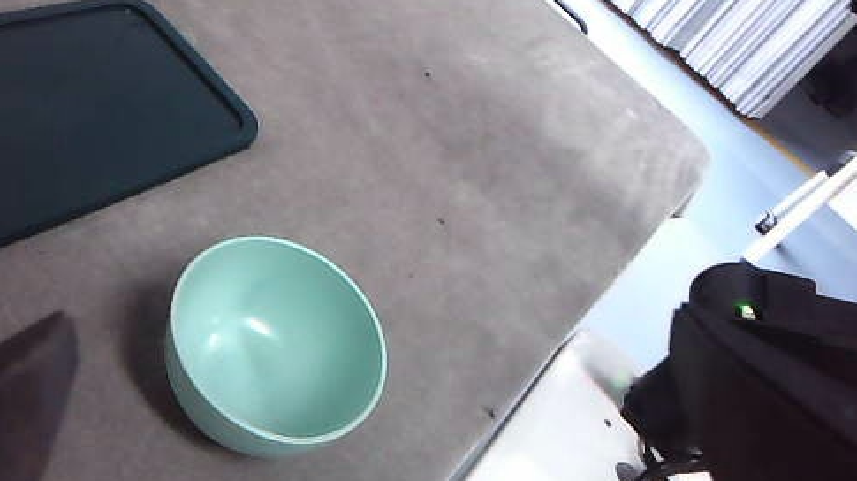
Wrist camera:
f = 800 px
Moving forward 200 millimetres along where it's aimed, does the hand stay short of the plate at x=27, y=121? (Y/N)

Y.

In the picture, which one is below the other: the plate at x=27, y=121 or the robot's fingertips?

In the picture, the robot's fingertips are below the plate at x=27, y=121.

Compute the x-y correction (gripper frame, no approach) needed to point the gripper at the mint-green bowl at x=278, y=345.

It's 5.8 centimetres to the left and 20.5 centimetres down in the gripper's frame.

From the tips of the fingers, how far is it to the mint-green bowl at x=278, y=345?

35.8 centimetres, roughly.

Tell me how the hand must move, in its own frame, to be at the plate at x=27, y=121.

The hand-frame displacement from the fingertips to the plate at x=27, y=121 is 21.6 centimetres to the left, 9.4 centimetres down and 36.2 centimetres forward.

